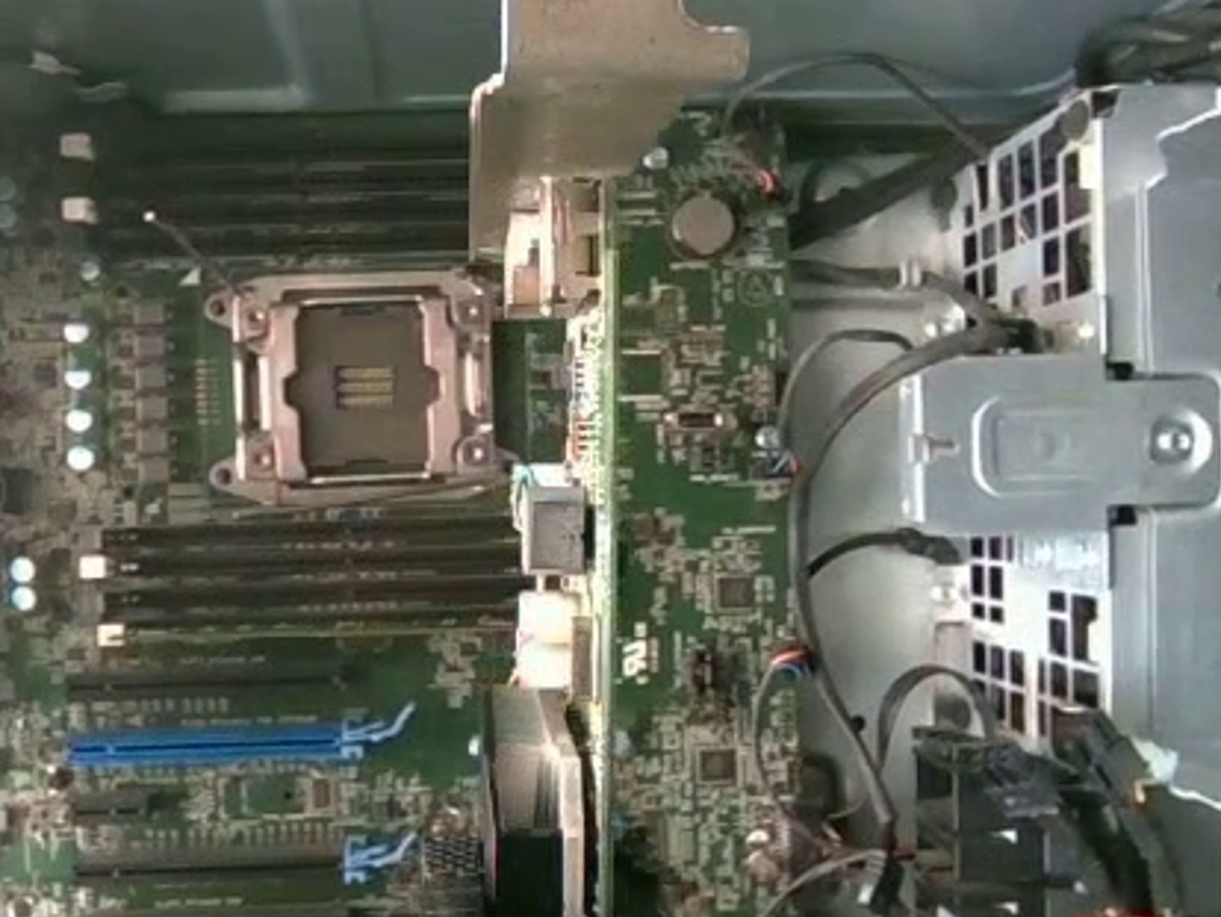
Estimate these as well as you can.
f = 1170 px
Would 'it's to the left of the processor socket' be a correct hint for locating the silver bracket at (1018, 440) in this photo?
no
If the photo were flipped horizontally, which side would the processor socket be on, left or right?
right
